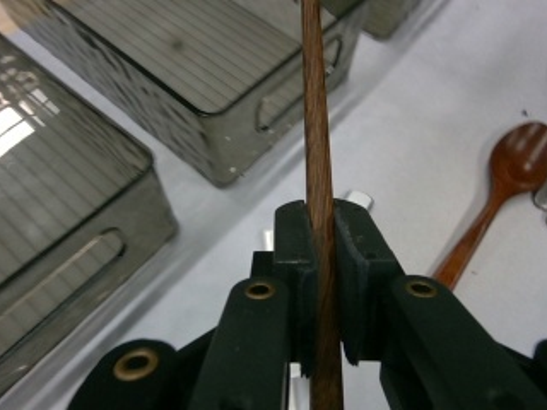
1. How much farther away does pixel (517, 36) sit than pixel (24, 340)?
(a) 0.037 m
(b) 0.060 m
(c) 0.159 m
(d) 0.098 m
c
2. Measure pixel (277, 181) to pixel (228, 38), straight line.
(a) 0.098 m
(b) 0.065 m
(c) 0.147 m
c
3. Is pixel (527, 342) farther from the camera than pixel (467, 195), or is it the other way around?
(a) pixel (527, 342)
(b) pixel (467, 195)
b
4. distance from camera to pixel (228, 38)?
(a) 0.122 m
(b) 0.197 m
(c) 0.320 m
c
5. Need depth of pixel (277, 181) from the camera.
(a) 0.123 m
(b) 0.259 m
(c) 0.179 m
b
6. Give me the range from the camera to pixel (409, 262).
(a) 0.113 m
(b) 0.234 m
b
